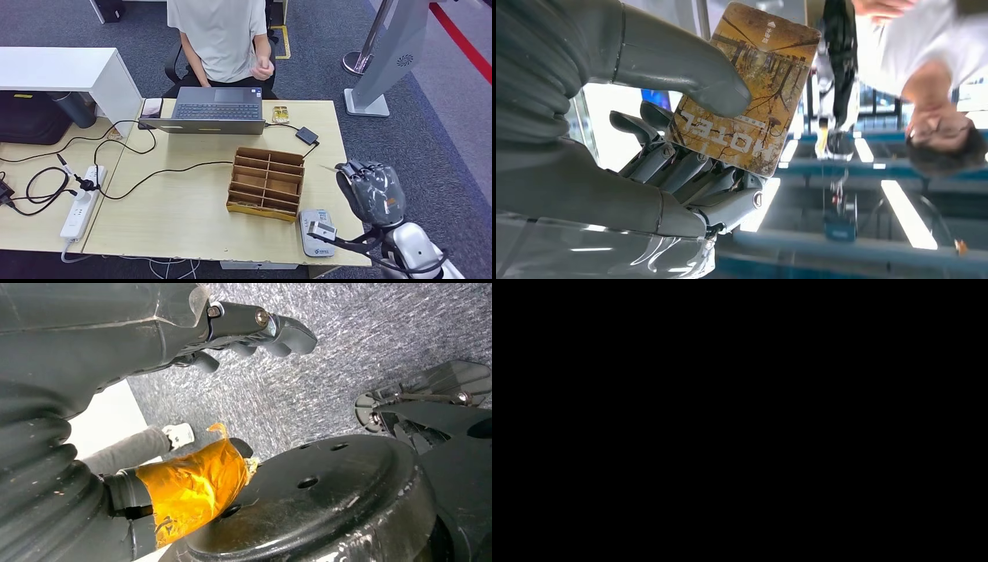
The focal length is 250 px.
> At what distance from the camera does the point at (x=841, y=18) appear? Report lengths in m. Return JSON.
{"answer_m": 1.89}
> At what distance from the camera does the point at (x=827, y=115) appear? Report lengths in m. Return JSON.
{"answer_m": 1.90}
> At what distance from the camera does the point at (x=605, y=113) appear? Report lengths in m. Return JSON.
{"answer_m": 3.01}
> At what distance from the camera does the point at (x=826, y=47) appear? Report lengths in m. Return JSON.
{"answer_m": 1.88}
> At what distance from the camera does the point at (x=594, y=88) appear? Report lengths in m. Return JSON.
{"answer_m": 2.87}
